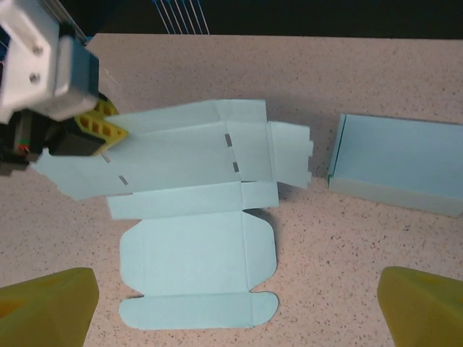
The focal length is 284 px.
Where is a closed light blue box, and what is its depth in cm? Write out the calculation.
Pixel: (398, 162)
Edge pixels: (394, 205), (402, 119)
Apparent size = √((402 - 394)² + (205 - 119)²) = 86 px
Actual size ≈ 11.1 cm
Depth = focal length · actual size / apparent size = 284 · 11.1 / 86 = 36.7 cm
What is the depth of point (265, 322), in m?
0.328
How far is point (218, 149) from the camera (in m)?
0.310
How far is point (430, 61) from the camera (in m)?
0.450
